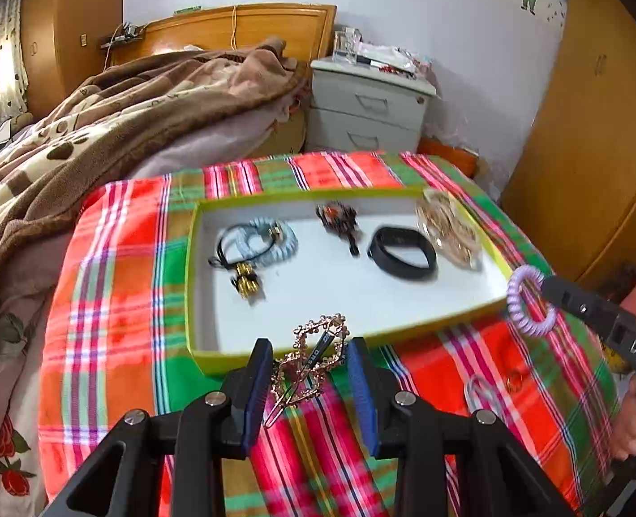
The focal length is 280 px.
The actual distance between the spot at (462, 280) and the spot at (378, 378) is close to 20.3 cm.
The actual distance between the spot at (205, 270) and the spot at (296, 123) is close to 78.6 cm.
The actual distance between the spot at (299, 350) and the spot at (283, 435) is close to 6.6 cm.
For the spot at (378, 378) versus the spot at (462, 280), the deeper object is the spot at (462, 280).
